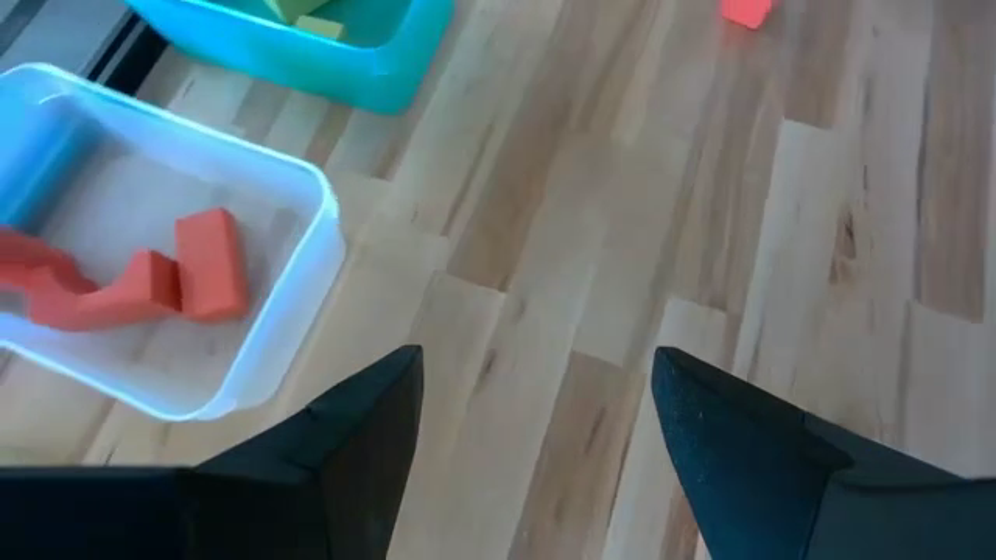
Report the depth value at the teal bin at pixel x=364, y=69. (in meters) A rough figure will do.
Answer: The camera is 0.28 m from the teal bin at pixel x=364, y=69.
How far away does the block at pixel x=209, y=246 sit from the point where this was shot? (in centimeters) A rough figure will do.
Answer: About 27 cm.
